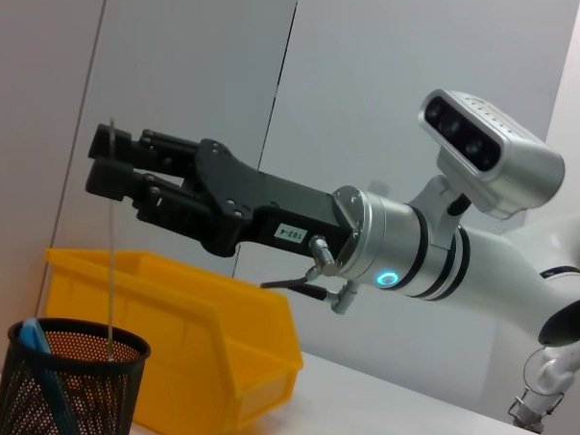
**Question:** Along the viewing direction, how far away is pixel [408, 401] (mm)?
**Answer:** Roughly 732 mm.

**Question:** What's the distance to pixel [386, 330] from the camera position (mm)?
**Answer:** Roughly 841 mm.

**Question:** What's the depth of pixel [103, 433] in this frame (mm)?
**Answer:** Roughly 323 mm.

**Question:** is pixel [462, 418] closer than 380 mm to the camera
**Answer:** No.

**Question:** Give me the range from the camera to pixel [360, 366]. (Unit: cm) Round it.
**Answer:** Roughly 85 cm.

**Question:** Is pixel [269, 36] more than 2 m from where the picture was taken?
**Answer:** No.

